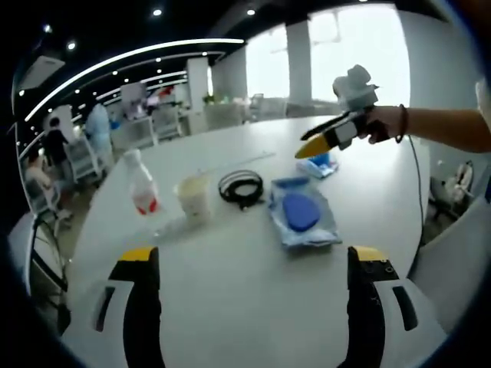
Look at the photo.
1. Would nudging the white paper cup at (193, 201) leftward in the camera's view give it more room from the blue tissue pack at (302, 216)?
yes
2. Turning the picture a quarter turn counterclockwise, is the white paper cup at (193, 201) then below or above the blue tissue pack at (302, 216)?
below
